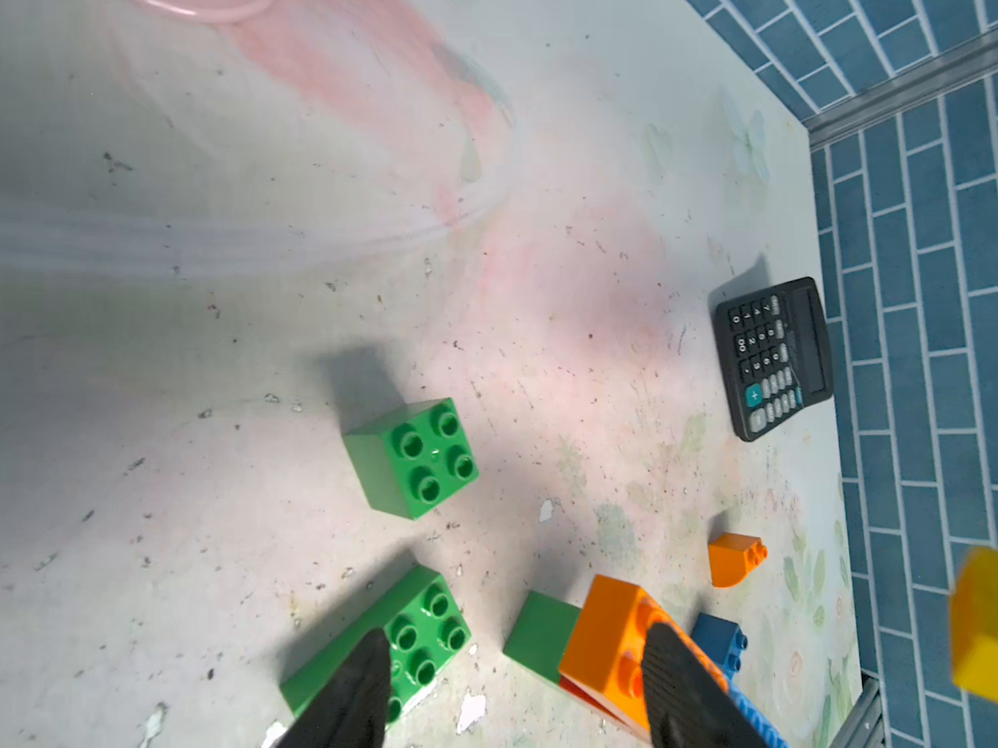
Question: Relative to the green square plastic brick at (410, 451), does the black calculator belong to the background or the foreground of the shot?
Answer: the background

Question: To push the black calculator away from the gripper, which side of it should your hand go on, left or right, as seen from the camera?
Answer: left

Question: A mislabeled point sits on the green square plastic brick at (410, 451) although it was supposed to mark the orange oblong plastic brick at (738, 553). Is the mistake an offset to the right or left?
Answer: left

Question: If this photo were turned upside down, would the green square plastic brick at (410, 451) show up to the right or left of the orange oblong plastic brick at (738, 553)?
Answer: right

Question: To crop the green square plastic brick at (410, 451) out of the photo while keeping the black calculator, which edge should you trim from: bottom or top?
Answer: bottom

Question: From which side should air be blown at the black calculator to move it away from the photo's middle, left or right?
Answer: left

